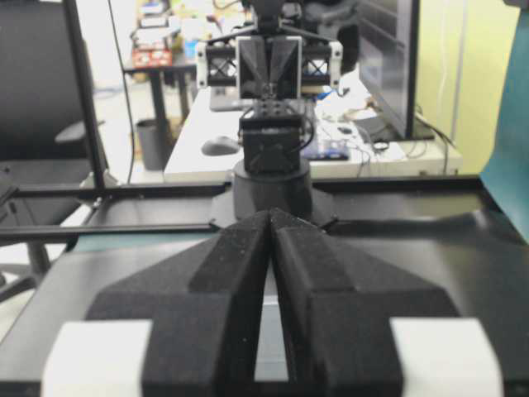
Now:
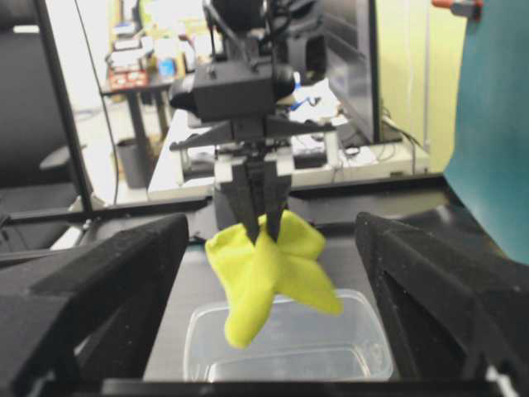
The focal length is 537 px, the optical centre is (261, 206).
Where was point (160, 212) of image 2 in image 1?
[175, 196]
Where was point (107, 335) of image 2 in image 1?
on the gripper
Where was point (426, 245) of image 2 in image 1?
on the gripper
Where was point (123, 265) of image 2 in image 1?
on the gripper
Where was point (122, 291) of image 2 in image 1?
on the gripper
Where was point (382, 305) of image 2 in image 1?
on the gripper
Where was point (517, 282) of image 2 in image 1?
on the gripper
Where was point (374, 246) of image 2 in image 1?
on the gripper
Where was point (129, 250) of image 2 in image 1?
on the gripper
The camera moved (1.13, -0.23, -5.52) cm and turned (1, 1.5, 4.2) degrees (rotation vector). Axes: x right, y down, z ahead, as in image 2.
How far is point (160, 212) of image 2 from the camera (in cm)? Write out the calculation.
Same point in image 1: (175, 196)
Lens distortion: small
With the camera's turn undone = (175, 196) rotated by (-1, -1.5, -4.2) degrees = (160, 212)
Shift in x = 160 - 160 = 0 px, too small to triangulate
Estimated depth: about 100.7 cm
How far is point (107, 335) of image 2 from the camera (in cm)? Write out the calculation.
Same point in image 1: it moves with the camera, so can't triangulate
Estimated depth: about 12.4 cm
